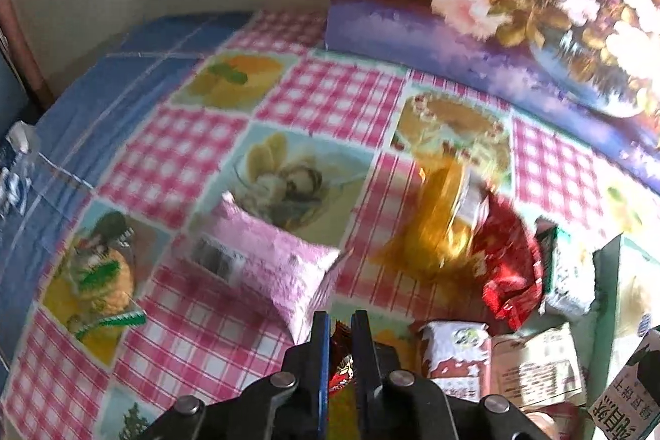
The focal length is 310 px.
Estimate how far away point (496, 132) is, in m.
0.269
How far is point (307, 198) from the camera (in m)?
0.230
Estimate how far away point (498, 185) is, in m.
0.239
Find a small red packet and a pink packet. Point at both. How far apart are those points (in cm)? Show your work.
Small red packet: at (505, 250), depth ≈ 17.0 cm
Pink packet: at (282, 275), depth ≈ 16.6 cm
Difference in the image plane ≈ 13.5 cm
Depth difference = 17.0 − 16.6 = 0.4 cm
Total distance = √(difference in the image plane² + depth difference²) = √(13.5² + 0.4²) = 13.5 cm
